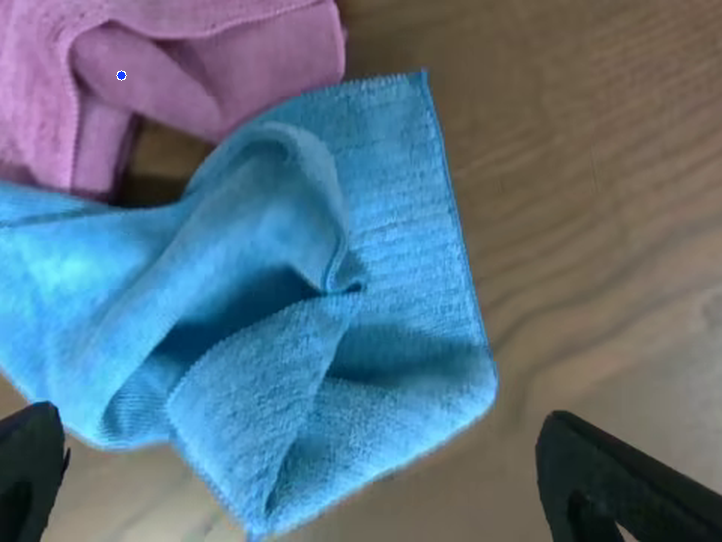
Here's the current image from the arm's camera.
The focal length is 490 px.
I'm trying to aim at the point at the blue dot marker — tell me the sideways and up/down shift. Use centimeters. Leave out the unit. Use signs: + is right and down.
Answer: (-7.4, -6.0)
